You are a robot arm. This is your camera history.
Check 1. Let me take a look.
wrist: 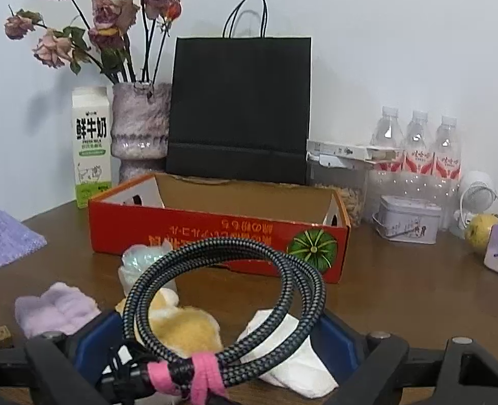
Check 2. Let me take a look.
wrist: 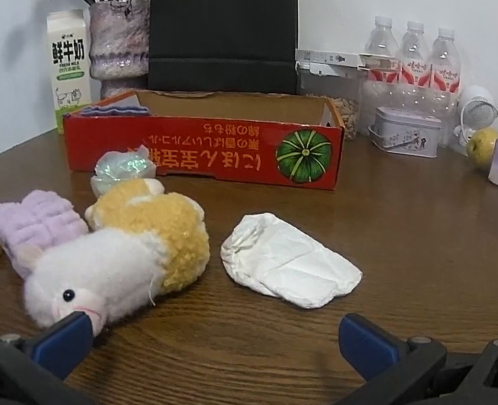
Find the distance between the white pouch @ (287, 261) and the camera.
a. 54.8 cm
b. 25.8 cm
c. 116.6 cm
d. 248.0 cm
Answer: b.
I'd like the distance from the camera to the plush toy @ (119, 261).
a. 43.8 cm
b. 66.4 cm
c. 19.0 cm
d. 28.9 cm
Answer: c.
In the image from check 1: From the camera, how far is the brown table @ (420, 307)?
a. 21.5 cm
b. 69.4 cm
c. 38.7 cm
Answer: c.
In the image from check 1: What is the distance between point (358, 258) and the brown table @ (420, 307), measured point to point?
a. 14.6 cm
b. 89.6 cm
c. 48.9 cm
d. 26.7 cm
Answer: a.
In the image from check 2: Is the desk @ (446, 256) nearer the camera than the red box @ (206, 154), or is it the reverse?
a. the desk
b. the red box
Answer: a.
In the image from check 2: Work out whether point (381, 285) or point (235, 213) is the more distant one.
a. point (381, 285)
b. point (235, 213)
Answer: b.
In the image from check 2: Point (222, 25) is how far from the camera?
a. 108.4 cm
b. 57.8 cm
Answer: b.
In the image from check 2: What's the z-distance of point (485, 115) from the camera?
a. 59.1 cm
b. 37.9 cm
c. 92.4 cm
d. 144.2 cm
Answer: a.
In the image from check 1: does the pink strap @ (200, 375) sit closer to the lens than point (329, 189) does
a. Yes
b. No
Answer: a.
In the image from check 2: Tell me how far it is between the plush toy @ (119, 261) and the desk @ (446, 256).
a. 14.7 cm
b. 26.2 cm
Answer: b.
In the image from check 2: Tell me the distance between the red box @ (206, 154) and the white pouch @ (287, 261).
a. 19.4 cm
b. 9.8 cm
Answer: a.
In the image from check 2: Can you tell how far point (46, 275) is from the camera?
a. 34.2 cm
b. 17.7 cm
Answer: b.
